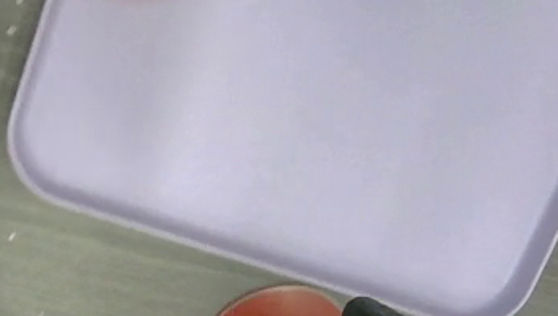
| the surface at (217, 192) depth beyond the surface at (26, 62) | 5.2 cm |
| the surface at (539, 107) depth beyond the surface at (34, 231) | 8.0 cm |
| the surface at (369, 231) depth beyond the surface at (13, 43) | 7.8 cm |
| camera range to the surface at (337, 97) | 37.4 cm |
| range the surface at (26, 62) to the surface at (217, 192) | 11.7 cm |
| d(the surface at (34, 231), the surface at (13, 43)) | 9.3 cm |
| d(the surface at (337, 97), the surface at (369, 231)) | 7.7 cm |
